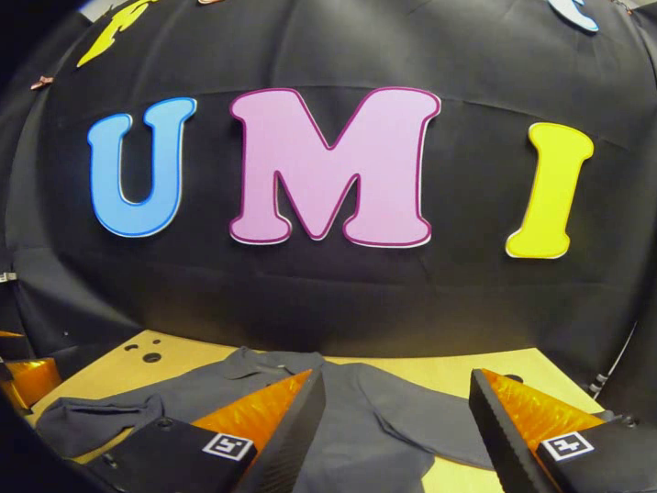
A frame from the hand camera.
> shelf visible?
no
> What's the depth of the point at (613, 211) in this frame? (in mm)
The depth is 428 mm.
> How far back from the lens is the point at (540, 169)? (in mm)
429 mm or so.
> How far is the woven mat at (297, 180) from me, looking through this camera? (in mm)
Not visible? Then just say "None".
None
